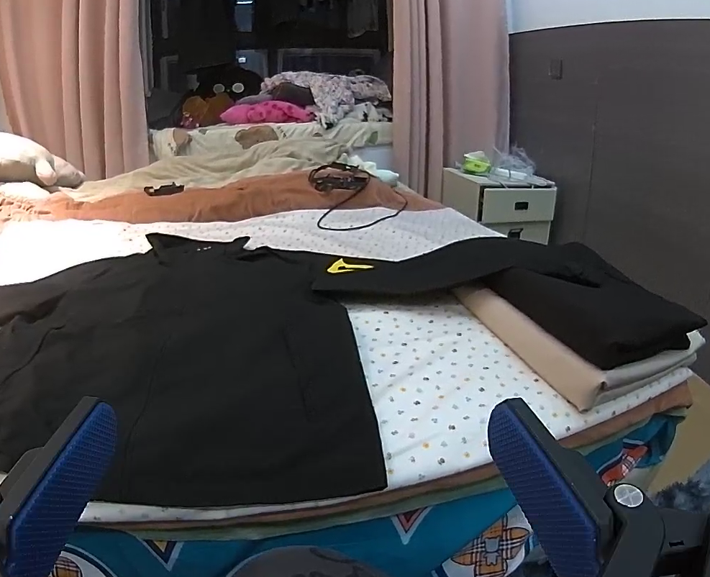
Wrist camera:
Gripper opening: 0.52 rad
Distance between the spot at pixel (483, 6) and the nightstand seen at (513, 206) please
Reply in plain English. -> The distance from the spot at pixel (483, 6) to the nightstand seen at (513, 206) is 1.0 m.
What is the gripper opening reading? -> The gripper opening reads 0.52 rad.
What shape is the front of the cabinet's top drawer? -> Rectangular
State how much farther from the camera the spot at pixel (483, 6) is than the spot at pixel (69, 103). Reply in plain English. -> Along the optical axis, the spot at pixel (483, 6) is offset behind the spot at pixel (69, 103) by 0.3 m.
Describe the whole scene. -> A bed with layered covers holds a spread-out black garment, with folded dark and beige fabric at the right and a black cable farther back. Behind it are pink curtains, a dark window and a pile of fabric and soft items, with a small drawer cabinet to the right. Two gripper jaws with blue pads reach in from the bottom.
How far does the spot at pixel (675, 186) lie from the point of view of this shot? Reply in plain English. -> The z-distance from the camera to the spot at pixel (675, 186) is 1.2 m.
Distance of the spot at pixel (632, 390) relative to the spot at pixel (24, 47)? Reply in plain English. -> From the spot at pixel (24, 47) to the spot at pixel (632, 390) it is 2.3 m.
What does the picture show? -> A black garment is spread out on a bed in a bedroom, with two blue-padded gripper jaws in the foreground.
